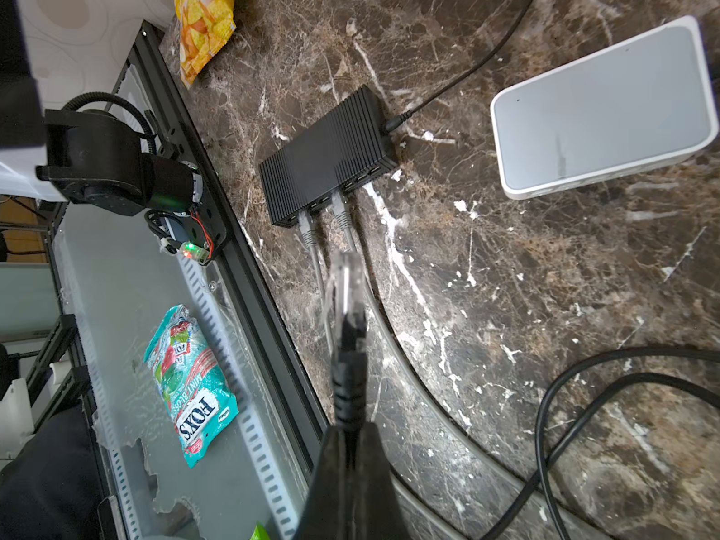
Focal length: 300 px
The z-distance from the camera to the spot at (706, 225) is 0.180 metres.
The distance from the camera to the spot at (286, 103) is 0.337 metres.
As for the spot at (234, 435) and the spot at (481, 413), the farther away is the spot at (234, 435).
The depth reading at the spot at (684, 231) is 0.185 metres.
